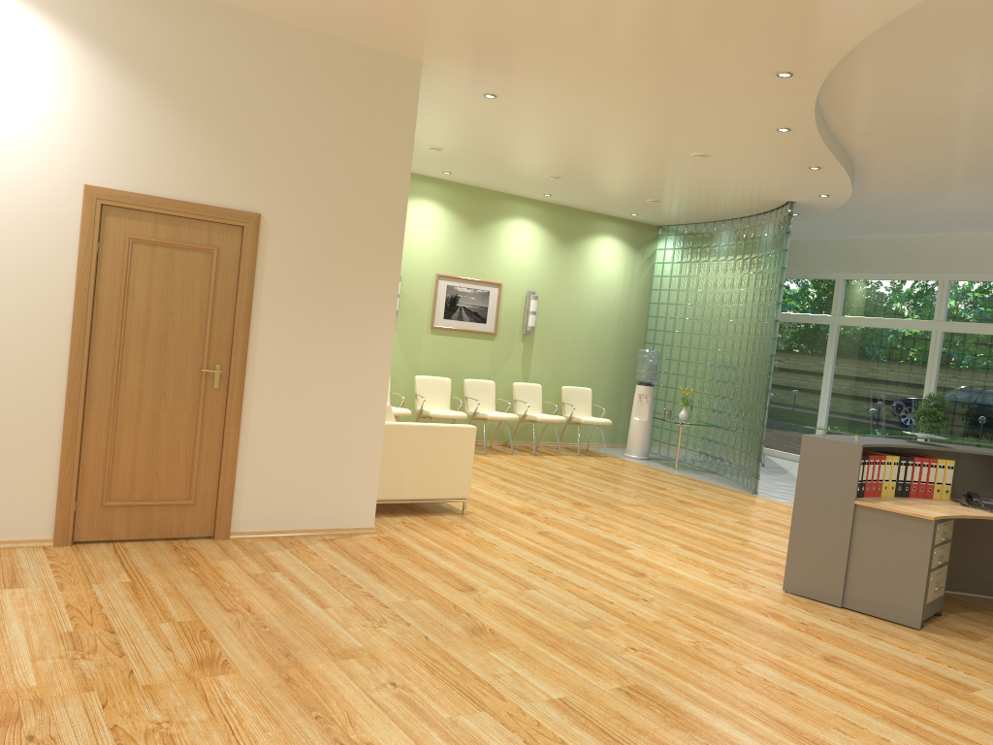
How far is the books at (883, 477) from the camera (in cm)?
597.2
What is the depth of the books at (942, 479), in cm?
612.9
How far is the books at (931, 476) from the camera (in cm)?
612.5
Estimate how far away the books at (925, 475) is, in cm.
610.9
